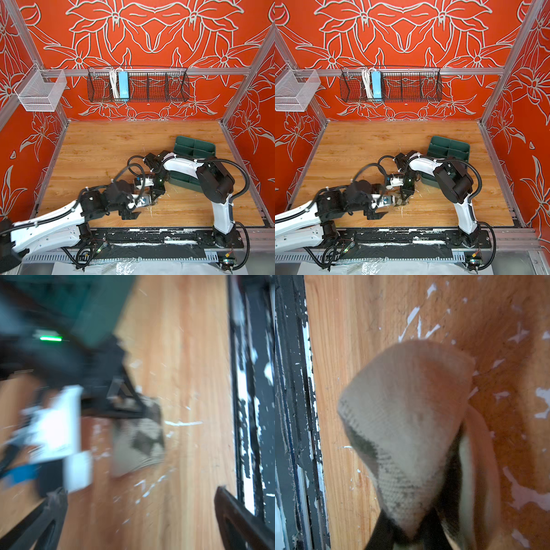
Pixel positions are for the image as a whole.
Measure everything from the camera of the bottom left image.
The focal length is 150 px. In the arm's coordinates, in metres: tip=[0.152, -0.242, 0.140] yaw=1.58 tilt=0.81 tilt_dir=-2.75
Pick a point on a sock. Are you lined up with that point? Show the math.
Sock: pixel (138, 439)
Going straight down, the gripper lands at: (170, 472)
Gap right in the picture ≈ -0.040 m
Gap up in the picture ≈ 0.042 m
Picture right, in the arm's axes = (cos(yaw), sin(yaw)) = (cos(1.58), sin(1.58)) = (-0.009, 1.000)
Picture up, in the arm's axes = (-sin(yaw), cos(yaw)) = (-1.000, -0.009)
Move = gap right · picture right + gap up · picture up = -0.040 · (-0.009, 1.000) + 0.042 · (-1.000, -0.009) = (-0.042, -0.040) m
Goal = tip + move = (0.152, -0.242) + (-0.042, -0.040) = (0.110, -0.282) m
Length of the move = √((-0.042)² + (-0.040)²) = 0.058 m
Lined up (within 0.02 m)? 0.058 ≥ 0.02, so no
